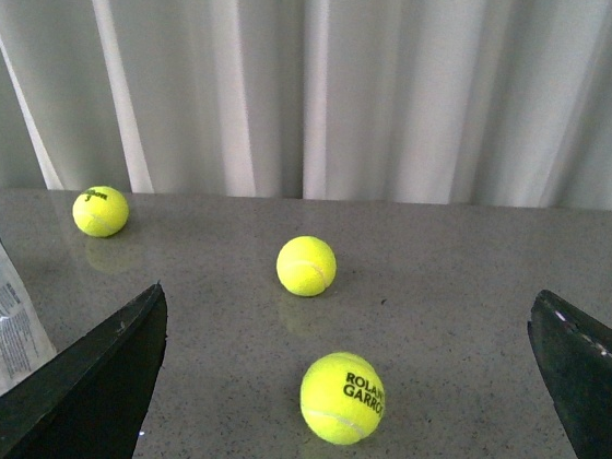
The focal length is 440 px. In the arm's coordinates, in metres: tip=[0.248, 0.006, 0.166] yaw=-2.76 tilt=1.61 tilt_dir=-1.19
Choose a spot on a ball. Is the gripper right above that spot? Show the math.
Ball: pixel (342, 392)
Going straight down, the gripper lands: below the image
Error right in the image ≈ 0.014 m
Error up in the image ≈ 0.147 m
Image right, in the arm's axes = (cos(yaw), sin(yaw)) = (cos(-2.76), sin(-2.76)) = (-0.928, -0.372)
Image up, in the arm's axes = (-sin(yaw), cos(yaw)) = (0.372, -0.928)
Move = error right * image right + error up * image up = 0.014 * (-0.928, -0.372) + 0.147 * (0.372, -0.928) = (0.042, -0.142) m
New position = tip + move = (0.248, 0.006) + (0.042, -0.142) = (0.290, -0.136) m
Length of the move = sqrt(0.042^2 + (-0.142)^2) = 0.148 m
Lined up (within 0.02 m)? 0.148 >= 0.02, so no
